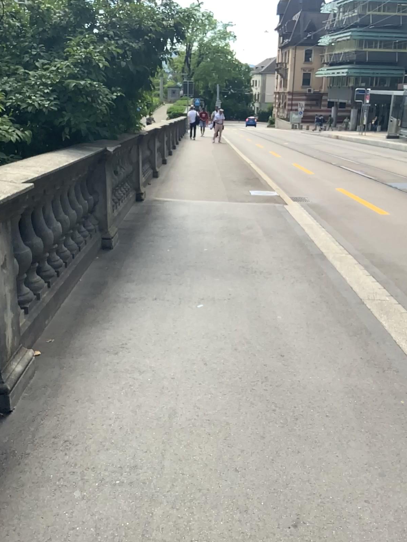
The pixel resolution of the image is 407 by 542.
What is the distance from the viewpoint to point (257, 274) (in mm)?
4851

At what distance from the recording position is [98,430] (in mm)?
2554

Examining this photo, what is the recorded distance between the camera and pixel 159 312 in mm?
4026

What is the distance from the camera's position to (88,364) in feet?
10.5

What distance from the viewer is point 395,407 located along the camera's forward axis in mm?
2887

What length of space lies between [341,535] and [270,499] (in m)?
0.29

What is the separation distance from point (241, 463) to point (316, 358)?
1226mm

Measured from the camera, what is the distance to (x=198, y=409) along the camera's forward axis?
9.12ft

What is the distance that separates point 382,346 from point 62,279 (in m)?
2.27

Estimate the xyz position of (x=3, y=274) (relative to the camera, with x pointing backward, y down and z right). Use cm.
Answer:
(-260, 2, -95)

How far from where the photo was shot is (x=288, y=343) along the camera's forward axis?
3.61 m

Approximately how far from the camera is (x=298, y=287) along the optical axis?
459 cm

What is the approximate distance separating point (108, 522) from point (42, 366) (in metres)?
1.28

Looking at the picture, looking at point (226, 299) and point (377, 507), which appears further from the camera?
point (226, 299)

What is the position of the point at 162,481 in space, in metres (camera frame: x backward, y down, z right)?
(-2.23, 0.85, -0.16)

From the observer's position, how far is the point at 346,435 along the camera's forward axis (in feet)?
8.58

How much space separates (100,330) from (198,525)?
6.14ft

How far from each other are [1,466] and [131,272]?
2745 millimetres

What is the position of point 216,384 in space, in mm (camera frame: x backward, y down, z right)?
(-3045, 629, 71)
